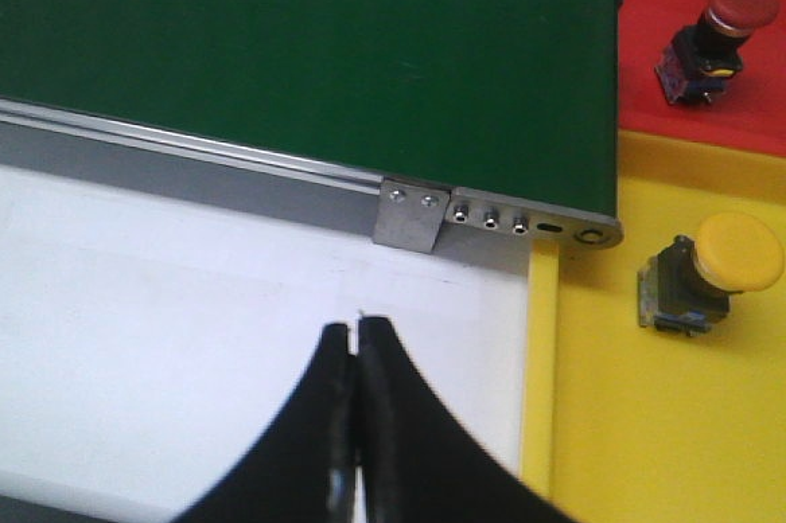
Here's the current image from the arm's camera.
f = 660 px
Question: Which object has the larger distance to the gripper's fingertips, the red button seen at column 742, row 2 or the yellow button seen at column 739, row 253?
Answer: The red button.

Question: What vertical direction in the picture is the yellow tray seen at column 661, row 429 from the red button seen at column 742, row 2, up or down?
Answer: Down.

Question: Is the yellow tray seen at column 661, row 429 to be moved right or left in the image to line up with the gripper, which stays still?
Answer: Left.

